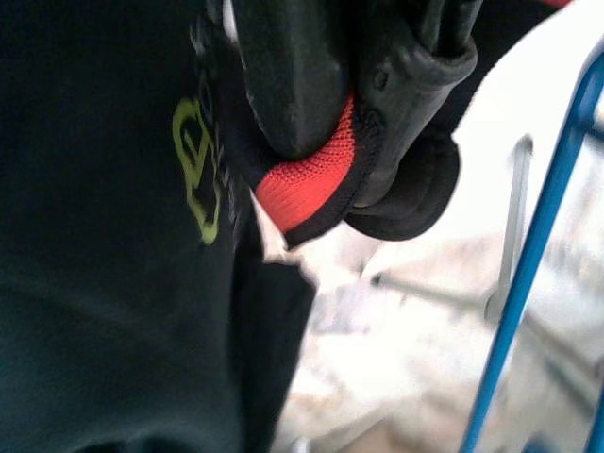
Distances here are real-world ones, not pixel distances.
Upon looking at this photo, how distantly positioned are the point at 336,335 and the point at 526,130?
68.3 cm

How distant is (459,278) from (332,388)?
1.705ft

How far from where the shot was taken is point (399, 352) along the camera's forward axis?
3.603 feet

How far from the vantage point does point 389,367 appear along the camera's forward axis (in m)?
1.130

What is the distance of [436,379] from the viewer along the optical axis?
3.802 ft

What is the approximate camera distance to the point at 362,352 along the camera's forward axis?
3.600ft

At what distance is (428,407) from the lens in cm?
122.4

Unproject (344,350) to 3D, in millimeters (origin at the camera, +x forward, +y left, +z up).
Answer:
(1095, -119, -345)

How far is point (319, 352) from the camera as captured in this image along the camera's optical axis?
1.096 m

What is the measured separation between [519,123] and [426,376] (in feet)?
2.499

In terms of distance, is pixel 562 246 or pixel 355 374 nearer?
pixel 562 246

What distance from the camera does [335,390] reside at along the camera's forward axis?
3.870 ft

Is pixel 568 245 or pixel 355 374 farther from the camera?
pixel 355 374

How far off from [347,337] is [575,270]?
609mm

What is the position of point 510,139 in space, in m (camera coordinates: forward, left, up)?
(0.799, -0.435, 0.194)

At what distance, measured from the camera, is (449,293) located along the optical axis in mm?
992

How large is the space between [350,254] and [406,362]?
42.6 centimetres

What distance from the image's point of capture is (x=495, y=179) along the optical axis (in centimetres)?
84.2

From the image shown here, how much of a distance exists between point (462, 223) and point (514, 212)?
7.05 inches

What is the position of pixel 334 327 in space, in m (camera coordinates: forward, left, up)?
(1.048, -0.085, -0.265)
